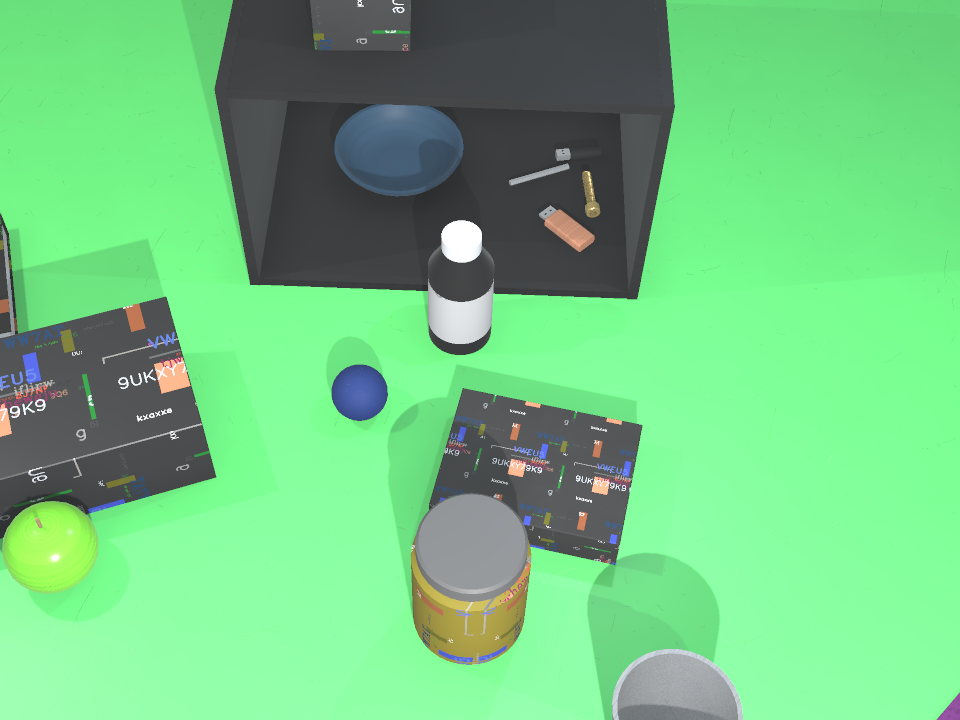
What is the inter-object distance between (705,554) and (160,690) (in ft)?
1.284

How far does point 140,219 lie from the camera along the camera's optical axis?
1.131 metres

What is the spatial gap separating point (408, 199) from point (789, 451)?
385mm

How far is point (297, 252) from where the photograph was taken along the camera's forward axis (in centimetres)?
110.3

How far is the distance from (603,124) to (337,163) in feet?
0.797

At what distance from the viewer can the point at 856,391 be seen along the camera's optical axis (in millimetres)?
1045

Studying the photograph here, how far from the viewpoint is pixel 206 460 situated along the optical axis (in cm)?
96.2

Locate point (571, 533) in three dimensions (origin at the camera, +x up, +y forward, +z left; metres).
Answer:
(-0.121, 0.929, -0.064)

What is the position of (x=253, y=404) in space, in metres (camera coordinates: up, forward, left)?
(-0.034, 1.023, 0.175)

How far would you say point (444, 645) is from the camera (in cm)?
88.1

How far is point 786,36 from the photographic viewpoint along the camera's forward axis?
1289 millimetres

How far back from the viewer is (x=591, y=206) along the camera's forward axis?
1125 mm

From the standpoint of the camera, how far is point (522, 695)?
2.927 feet

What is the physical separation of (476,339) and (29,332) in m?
0.335

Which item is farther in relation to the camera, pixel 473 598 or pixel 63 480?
pixel 63 480

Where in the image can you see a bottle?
(460, 290)

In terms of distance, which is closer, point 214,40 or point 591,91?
point 591,91

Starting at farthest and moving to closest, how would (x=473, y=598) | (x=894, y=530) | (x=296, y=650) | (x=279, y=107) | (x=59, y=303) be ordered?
(x=279, y=107)
(x=59, y=303)
(x=894, y=530)
(x=296, y=650)
(x=473, y=598)
